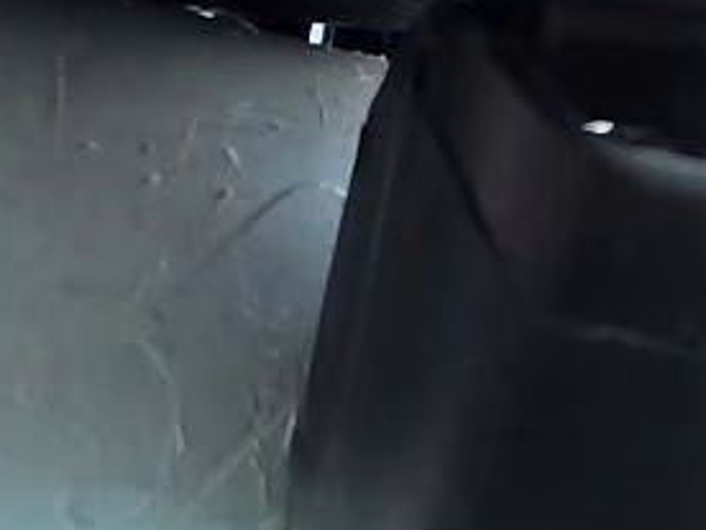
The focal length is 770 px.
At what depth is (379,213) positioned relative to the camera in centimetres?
6.2

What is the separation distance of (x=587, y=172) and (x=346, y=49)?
44mm

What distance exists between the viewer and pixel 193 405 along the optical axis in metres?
0.077

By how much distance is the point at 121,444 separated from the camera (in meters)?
0.075

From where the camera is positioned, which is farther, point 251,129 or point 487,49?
point 251,129

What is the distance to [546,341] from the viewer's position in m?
0.050

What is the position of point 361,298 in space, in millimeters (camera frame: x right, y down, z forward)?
(1, 3, 65)

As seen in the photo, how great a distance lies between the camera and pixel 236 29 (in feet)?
0.251

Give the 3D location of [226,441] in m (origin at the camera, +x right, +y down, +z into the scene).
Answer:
(-0.013, 0.017, 0.078)

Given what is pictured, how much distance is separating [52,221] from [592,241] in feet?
0.154

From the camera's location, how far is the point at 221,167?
0.247ft

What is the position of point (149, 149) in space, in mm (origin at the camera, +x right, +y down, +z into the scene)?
(-19, -11, 72)

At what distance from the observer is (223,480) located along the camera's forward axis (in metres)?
0.079

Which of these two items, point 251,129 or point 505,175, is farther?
point 251,129

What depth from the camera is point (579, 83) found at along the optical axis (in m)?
0.054

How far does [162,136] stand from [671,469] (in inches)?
1.97

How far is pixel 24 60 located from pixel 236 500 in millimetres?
47

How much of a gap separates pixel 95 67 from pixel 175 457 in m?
0.038

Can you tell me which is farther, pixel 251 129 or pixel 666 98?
pixel 251 129

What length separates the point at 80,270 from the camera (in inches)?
2.78
